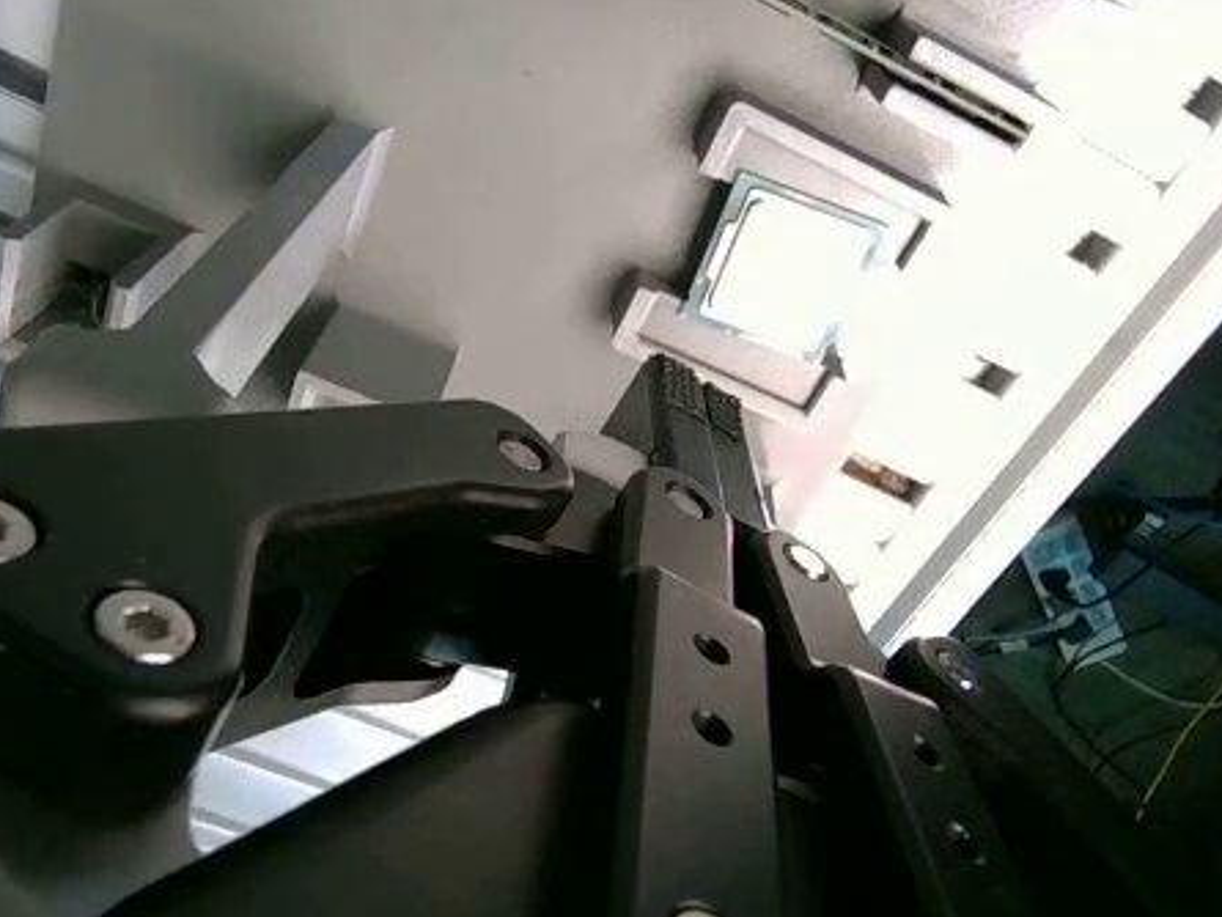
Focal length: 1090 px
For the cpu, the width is 0.037 meters.
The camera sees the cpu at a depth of 0.257 meters.
